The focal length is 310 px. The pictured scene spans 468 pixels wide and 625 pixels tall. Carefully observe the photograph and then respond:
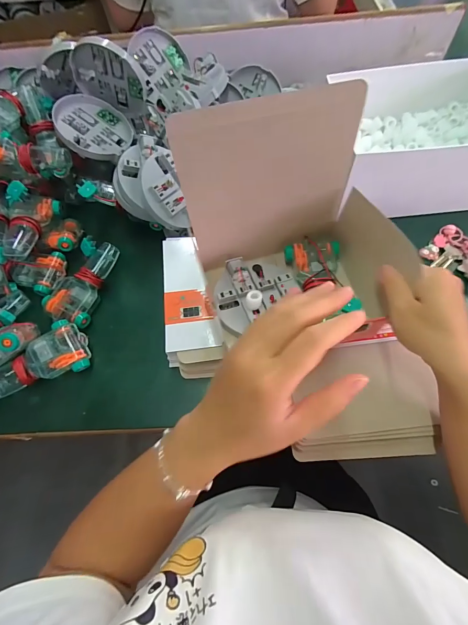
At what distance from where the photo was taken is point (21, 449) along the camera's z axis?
3.618 ft

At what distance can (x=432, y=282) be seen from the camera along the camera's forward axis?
278 mm

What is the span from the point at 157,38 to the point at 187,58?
0.051m

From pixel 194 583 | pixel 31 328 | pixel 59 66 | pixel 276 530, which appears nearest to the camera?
pixel 194 583

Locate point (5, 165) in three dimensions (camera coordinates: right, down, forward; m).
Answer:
(-0.320, -0.205, 0.438)

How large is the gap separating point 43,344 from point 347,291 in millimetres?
352

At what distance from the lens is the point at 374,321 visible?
1.055ft

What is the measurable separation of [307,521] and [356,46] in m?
0.690

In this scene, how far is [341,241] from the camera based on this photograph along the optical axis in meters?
0.380

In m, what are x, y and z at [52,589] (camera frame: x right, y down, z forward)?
(-0.131, 0.199, 0.225)

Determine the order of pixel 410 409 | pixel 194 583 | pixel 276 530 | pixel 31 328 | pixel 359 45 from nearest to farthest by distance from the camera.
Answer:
pixel 194 583
pixel 276 530
pixel 410 409
pixel 31 328
pixel 359 45

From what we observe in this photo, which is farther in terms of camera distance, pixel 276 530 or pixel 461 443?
pixel 461 443

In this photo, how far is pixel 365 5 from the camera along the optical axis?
0.878 m

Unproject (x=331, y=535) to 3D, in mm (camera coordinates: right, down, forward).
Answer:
(67, 153, 215)

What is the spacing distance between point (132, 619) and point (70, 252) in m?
0.429

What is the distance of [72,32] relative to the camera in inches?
48.68

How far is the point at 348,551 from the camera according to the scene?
0.668ft

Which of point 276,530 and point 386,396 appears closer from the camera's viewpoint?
point 276,530

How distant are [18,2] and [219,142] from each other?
152.5 cm

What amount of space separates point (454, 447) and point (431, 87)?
1.741 ft

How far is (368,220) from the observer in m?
0.332

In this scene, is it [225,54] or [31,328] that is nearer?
[31,328]

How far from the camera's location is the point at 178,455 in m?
0.234
